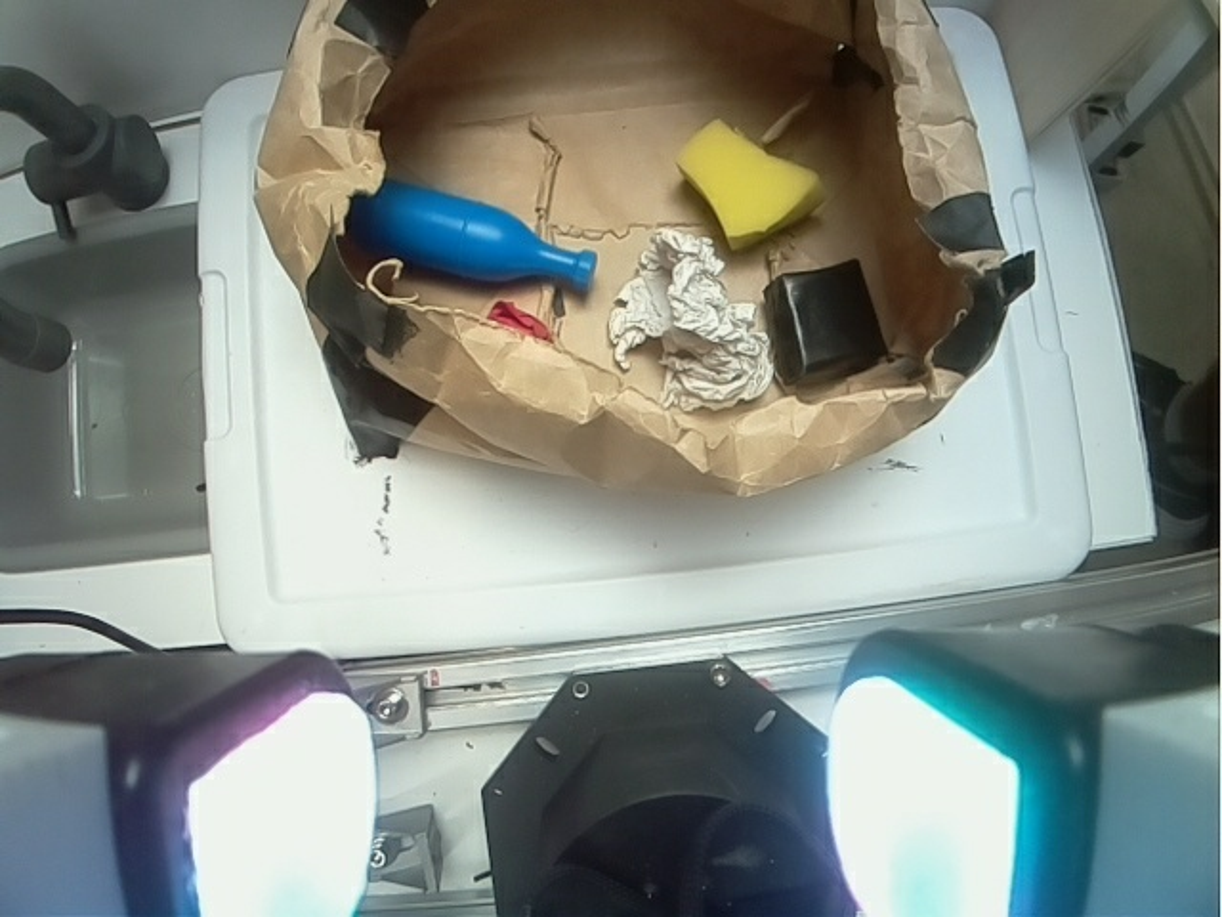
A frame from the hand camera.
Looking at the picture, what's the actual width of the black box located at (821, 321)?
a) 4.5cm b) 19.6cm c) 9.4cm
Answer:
a
